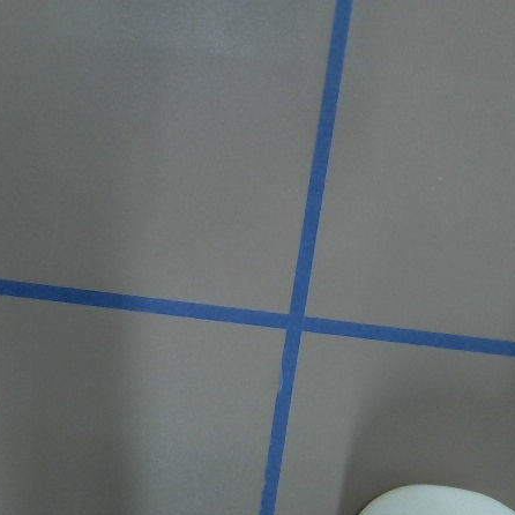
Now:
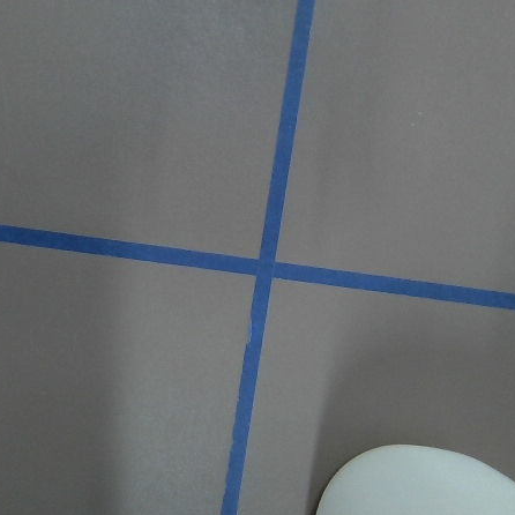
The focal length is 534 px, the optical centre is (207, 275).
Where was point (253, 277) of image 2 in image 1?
[283, 331]
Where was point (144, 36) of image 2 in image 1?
[183, 109]
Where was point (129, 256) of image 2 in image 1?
[169, 313]
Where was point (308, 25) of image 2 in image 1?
[336, 97]
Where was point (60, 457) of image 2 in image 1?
[105, 498]
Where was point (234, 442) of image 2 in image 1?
[267, 483]
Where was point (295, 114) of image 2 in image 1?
[323, 180]
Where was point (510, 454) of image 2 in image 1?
out of view
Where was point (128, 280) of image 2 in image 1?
[168, 334]
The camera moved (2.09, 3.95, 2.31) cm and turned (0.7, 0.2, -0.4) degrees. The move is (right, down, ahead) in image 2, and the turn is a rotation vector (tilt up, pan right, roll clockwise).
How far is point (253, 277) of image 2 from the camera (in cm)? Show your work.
Same point in image 1: (283, 331)
Lens distortion: small
With the camera's turn undone = (283, 331) rotated by (-0.7, -0.2, 0.4) degrees = (281, 338)
Parallax in y = 338 - 277 = 61 px
Pixels from centre = 338 - 275 = 63 px
Depth = (focal length · move down - pixels from centre · move ahead) / parallax = (534 · 3.95 - 63 · 2.31) / 61 = (2109.3 - 145.53) / 61 = 1963.77 / 61 = 32.2 cm
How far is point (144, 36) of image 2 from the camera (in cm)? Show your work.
Same point in image 1: (183, 109)
Lens distortion: small
With the camera's turn undone = (183, 109) rotated by (-0.7, -0.2, 0.4) degrees = (182, 116)
Parallax in y = 116 - 36 = 80 px
Pixels from centre = 116 - 275 = -159 px
Depth = (focal length · move down - pixels from centre · move ahead) / parallax = (534 · 3.95 - (-159) · 2.31) / 80 = (2109.3 - (-367.29)) / 80 = 2476.59 / 80 = 31.0 cm
